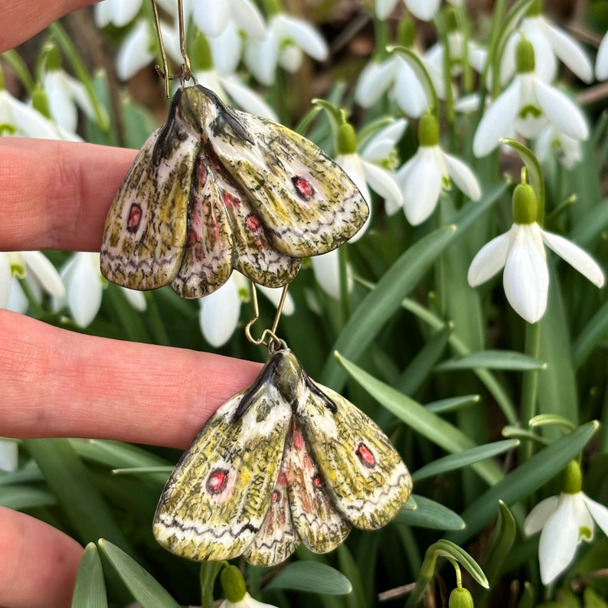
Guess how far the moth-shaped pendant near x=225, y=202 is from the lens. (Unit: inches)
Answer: 8.0 in from the camera.
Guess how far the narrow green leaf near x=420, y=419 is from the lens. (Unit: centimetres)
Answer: Roughly 23.9 cm from the viewpoint.
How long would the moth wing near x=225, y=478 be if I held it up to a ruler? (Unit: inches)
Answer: My estimate is 1.2 in.
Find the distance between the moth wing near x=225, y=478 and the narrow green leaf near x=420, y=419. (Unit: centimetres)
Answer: approx 4.9 cm
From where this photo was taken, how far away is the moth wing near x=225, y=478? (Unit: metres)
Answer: It's roughly 0.206 m from the lens.
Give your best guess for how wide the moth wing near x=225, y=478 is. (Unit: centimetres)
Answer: About 1.6 cm, judging by the image.
